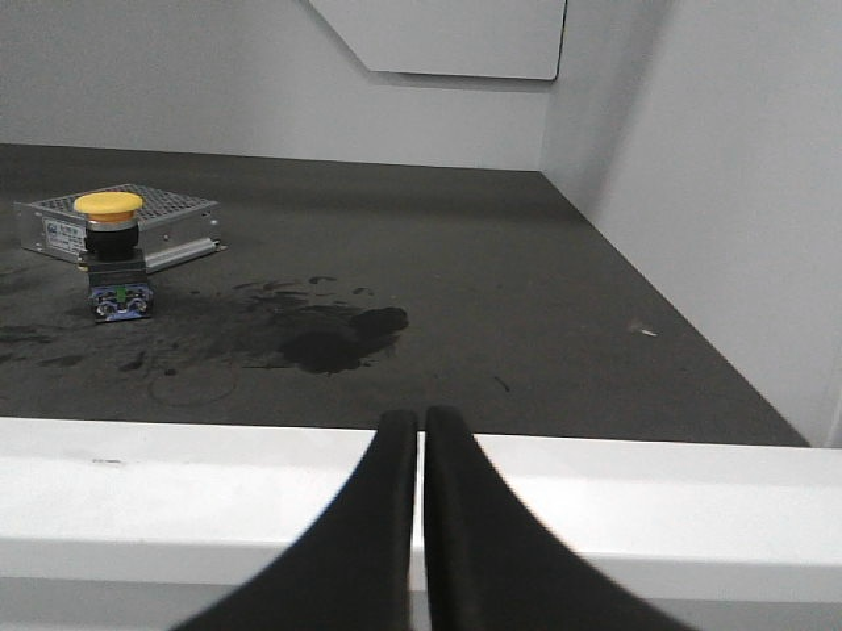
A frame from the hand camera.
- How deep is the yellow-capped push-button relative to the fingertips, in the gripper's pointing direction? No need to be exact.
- 28 centimeters
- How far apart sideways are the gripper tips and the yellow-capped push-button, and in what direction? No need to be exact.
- 18 centimeters left
